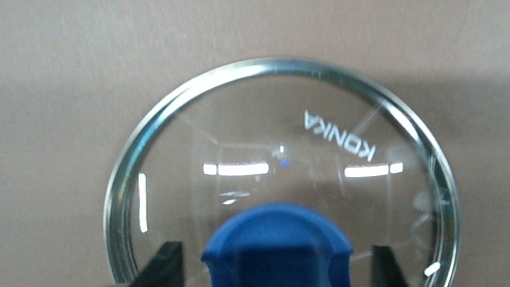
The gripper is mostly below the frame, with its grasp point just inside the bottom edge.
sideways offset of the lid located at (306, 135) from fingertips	Right 1.2 centimetres
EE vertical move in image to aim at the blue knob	Up
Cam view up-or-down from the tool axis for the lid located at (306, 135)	Up
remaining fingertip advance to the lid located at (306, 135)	3.5 centimetres
